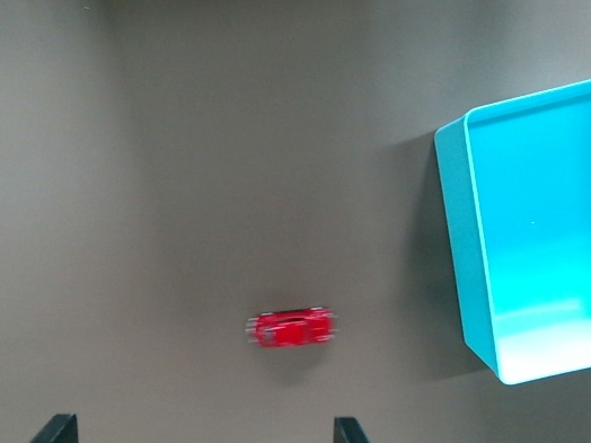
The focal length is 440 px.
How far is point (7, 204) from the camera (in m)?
0.573
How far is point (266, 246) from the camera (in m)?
0.580
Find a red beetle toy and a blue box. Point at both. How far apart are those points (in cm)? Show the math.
Red beetle toy: at (305, 326), depth ≈ 55.6 cm
Blue box: at (518, 159), depth ≈ 55.8 cm
Gap in the image plane ≈ 35.0 cm
Depth gap = 55.8 - 55.6 = 0.2 cm
Straight-line distance = √(gap in the image plane² + depth gap²) = √(35.0² + 0.2²) = 35.0 cm
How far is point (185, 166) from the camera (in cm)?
56.2
